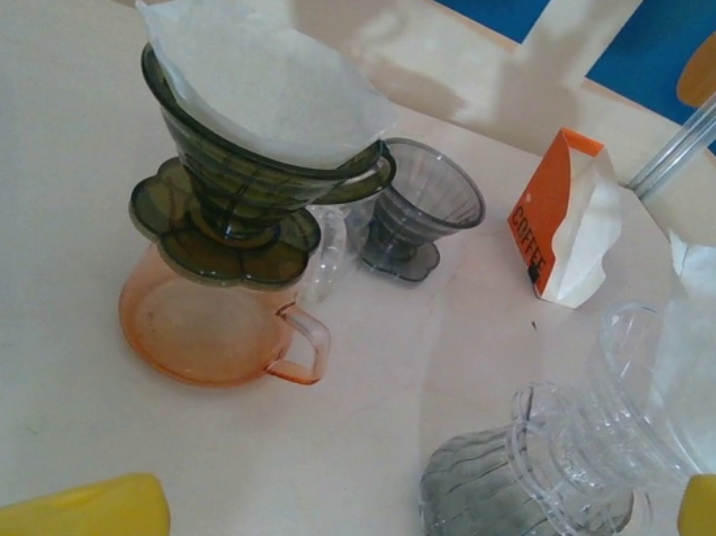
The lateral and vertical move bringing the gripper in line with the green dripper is 2.8 inches to the left and 1.1 inches up.
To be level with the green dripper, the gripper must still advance 5.6 inches.
